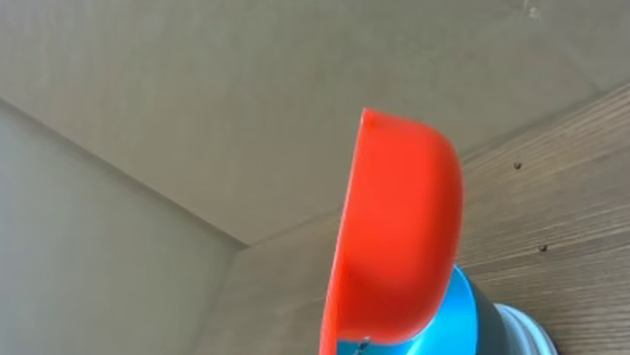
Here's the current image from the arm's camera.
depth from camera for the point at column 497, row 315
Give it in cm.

33 cm

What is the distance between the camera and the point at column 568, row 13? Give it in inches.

17 in

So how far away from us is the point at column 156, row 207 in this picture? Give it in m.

1.01 m

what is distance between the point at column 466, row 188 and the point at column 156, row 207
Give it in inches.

26 in

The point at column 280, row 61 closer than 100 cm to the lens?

Yes

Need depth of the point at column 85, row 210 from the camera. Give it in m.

0.94 m

